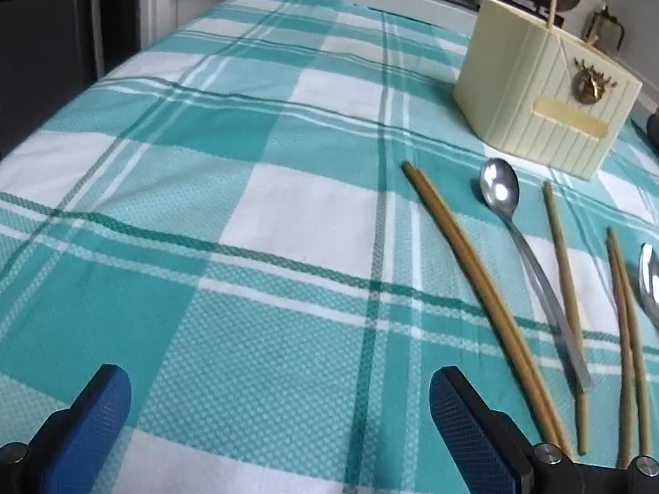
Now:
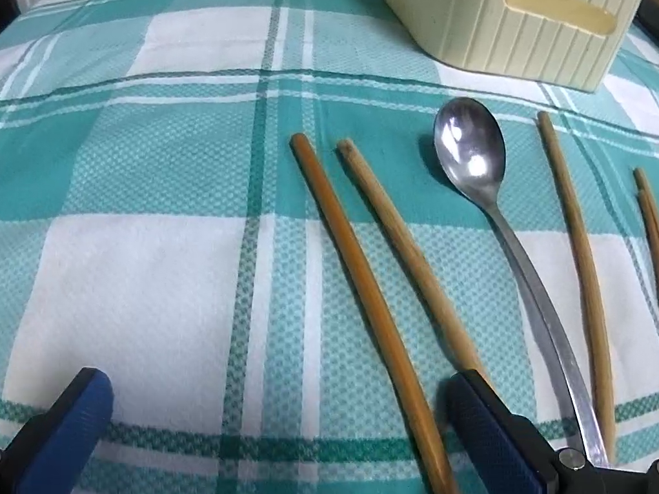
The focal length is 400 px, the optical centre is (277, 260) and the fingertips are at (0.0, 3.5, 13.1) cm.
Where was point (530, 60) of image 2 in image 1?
[544, 150]
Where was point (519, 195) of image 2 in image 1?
[525, 220]
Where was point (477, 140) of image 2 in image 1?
[504, 180]
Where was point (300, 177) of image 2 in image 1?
[407, 181]
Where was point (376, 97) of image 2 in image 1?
[447, 154]
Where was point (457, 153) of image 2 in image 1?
[491, 185]
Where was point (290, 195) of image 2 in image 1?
[402, 188]
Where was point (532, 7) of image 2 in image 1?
[549, 114]
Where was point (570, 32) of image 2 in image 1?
[574, 134]
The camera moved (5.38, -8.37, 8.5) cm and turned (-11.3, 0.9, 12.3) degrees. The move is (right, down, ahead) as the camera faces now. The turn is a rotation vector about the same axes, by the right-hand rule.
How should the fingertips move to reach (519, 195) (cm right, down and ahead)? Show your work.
Match in image 1: (525, 220)
Lens distortion: too large to triangulate
Depth ≈ 14.5 cm
Right of the camera ≈ 10.3 cm
Down from the camera ≈ -2.8 cm
Offset = (right, down, depth) − fingertips = (10.3, -2.8, 14.5) − (0.0, 3.5, 13.1) = (10.3, -6.3, 1.4) cm
If I closed now, would that point be between the fingertips? no
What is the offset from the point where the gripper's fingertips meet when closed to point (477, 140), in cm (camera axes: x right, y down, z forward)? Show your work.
Match in image 1: (504, 180)
Lens distortion: too large to triangulate
Depth ≈ 13.8 cm
Right of the camera ≈ 7.9 cm
Down from the camera ≈ -4.7 cm
Offset = (right, down, depth) − fingertips = (7.9, -4.7, 13.8) − (0.0, 3.5, 13.1) = (7.9, -8.2, 0.7) cm
If I closed now, would that point be between the fingertips? no
